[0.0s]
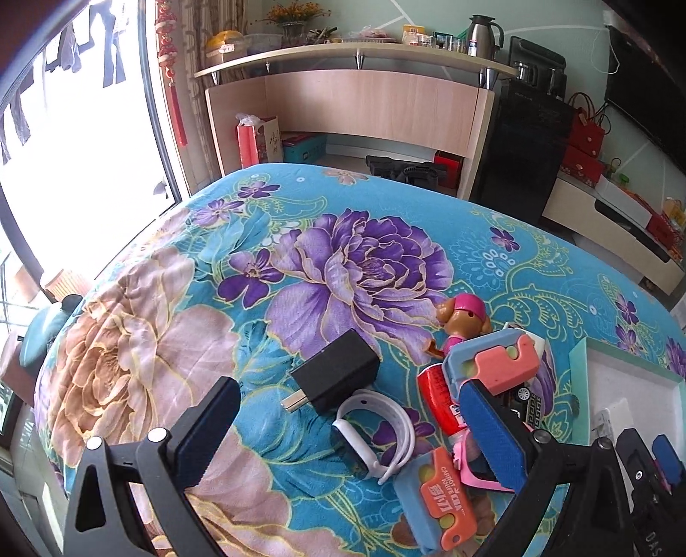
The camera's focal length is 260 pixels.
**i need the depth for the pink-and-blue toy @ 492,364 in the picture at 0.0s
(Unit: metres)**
0.151 m

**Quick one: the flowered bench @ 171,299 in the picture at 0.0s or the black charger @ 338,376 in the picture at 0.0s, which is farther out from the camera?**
the flowered bench

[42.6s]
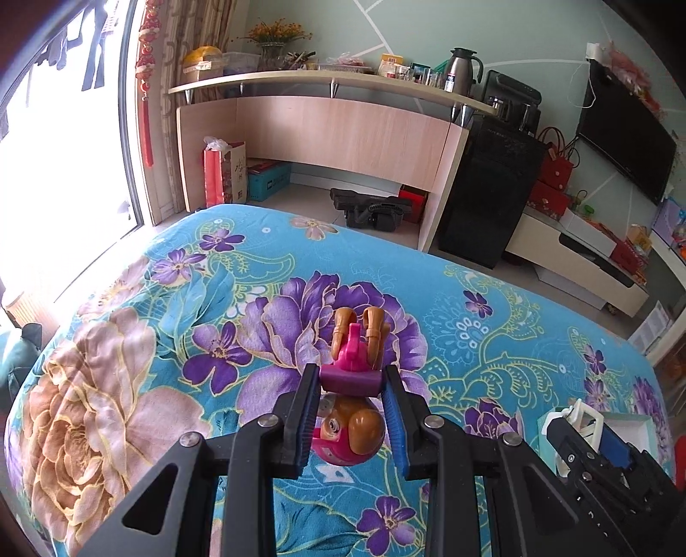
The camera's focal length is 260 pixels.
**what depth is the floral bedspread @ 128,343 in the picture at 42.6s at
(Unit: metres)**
0.194 m

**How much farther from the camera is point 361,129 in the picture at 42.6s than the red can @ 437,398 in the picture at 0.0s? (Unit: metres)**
0.952 m

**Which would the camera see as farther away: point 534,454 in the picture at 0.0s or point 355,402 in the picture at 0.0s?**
point 355,402 in the picture at 0.0s

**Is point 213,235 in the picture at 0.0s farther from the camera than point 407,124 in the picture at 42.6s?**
no

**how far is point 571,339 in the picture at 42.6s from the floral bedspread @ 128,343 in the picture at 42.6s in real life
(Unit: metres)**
0.576 m

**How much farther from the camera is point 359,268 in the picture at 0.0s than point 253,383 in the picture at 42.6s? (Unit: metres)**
0.055 m

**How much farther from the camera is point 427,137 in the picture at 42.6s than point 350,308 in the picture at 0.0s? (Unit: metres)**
0.821 m

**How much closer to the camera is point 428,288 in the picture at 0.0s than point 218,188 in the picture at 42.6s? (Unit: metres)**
0.844 m

